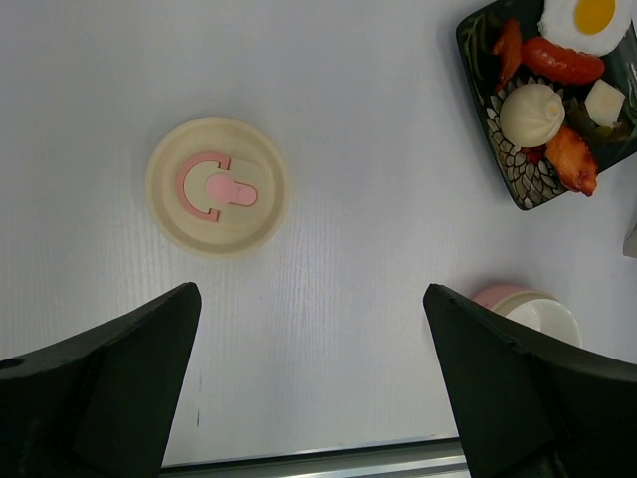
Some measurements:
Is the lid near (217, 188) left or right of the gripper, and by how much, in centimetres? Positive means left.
8.2

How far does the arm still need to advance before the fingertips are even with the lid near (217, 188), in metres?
0.155

